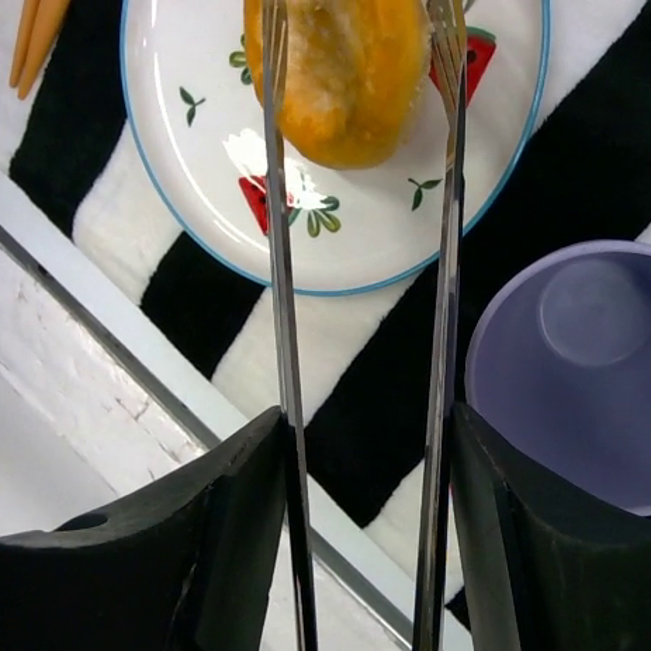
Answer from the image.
<question>Which direction, right or left, should a viewer glance to move from the purple cup over to the tan bun in this picture? Answer in JSON.</question>
<answer>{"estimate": "left"}</answer>
<question>Printing this photo line by line beginning at the top, would the tan bun start printing later than the purple cup? Answer in JSON.</question>
<answer>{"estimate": "no"}</answer>
<question>If the arm swaps the places of the tan bun and the purple cup, which way does the purple cup travel in the image, right or left? Answer in JSON.</question>
<answer>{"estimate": "left"}</answer>
